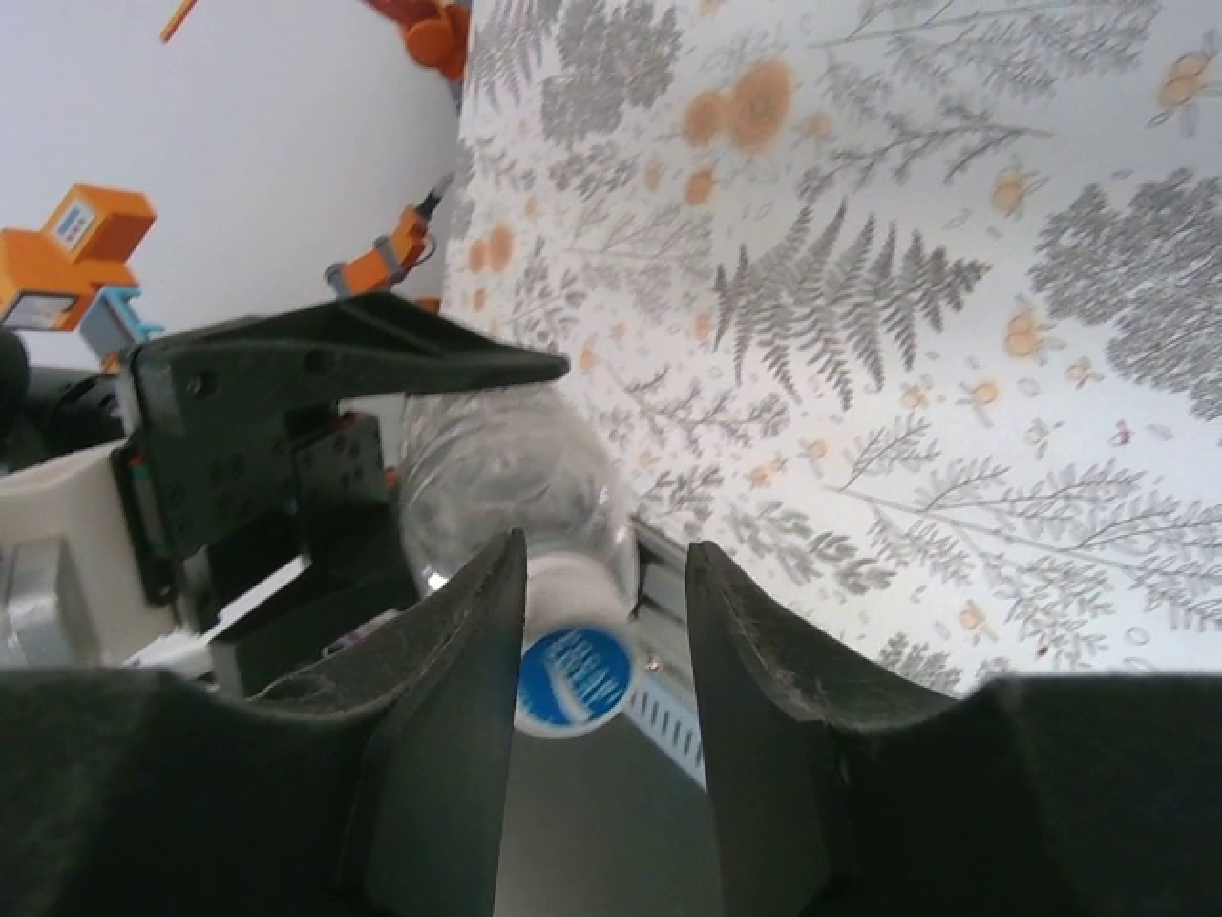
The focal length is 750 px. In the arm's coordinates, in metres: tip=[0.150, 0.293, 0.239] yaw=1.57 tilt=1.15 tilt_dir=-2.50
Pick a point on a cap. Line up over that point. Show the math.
Cap: at (579, 679)
Going straight down, the gripper lands at: (1089, 492)
Offset right in the picture ≈ -0.003 m
Offset up in the picture ≈ -0.026 m
Picture right, in the arm's axes = (cos(yaw), sin(yaw)) = (cos(1.57), sin(1.57)) = (0.001, 1.000)
Picture up, in the arm's axes = (-sin(yaw), cos(yaw)) = (-1.000, 0.001)
Move = offset right × picture right + offset up × picture up = -0.003 × (0.001, 1.000) + (-0.026) × (-1.000, 0.001) = (0.026, -0.003) m
New position = tip + move = (0.150, 0.293) + (0.026, -0.003) = (0.176, 0.290) m
Distance to move = √(0.026² + (-0.003)²) = 0.026 m
Lined up before the move (within 0.02 m)? 0.026 ≥ 0.02, so no
